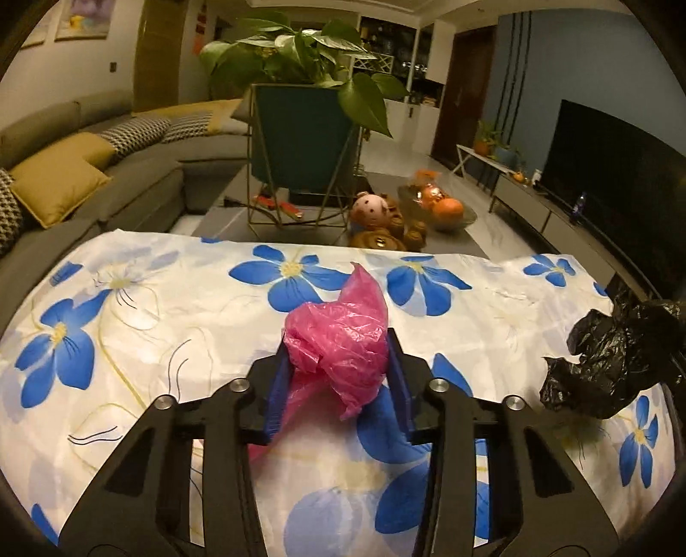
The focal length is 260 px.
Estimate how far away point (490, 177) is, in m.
2.375
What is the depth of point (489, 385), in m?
0.132
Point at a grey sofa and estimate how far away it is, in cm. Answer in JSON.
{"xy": [141, 184], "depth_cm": 77.8}
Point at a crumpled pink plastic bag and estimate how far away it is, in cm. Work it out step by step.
Location: (343, 317)
Opposite edges: (283, 344), (387, 349)
Size in the image = √((387 - 283)² + (349 - 344)²) = 104 px
Actual size ≈ 4.2 cm
Distance from the camera = focal length × actual size / size in the image = 260 × 4.2 / 104 = 10.5 cm
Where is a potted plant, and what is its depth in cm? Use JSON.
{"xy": [299, 137], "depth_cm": 31.5}
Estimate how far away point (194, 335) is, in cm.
13.0
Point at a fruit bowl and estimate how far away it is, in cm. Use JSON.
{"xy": [441, 210], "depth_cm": 61.0}
